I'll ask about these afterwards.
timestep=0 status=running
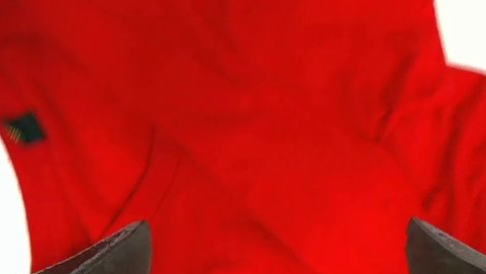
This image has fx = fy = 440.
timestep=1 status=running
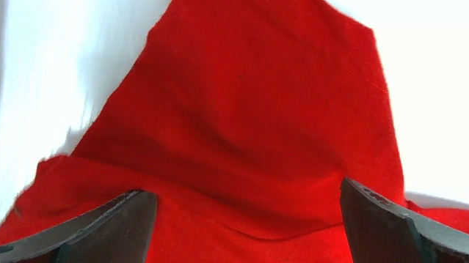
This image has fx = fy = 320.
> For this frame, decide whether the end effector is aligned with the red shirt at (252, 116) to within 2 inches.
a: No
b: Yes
b
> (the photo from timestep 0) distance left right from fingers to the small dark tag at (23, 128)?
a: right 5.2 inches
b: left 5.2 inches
b
